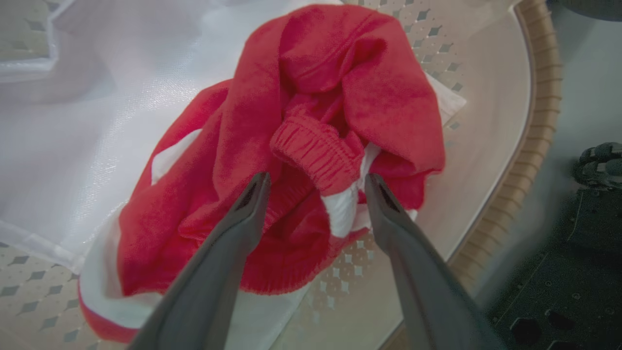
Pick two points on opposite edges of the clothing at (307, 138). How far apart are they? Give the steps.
Physical size: about 16.7 cm
Edge pixels: (117, 265), (419, 64)
Apparent size = sqrt((419 - 117)^2 + (265 - 64)^2) = 363 px
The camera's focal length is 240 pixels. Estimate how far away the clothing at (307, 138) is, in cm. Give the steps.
Distance from the camera = focal length * physical size / apparent size = 240 * 16.7 / 363 = 11.0 cm
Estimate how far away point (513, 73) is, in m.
0.122
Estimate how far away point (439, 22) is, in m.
0.142
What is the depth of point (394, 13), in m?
0.159
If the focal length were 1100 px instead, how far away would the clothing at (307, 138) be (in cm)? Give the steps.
Distance from the camera = focal length * physical size / apparent size = 1100 * 16.7 / 363 = 50.6 cm
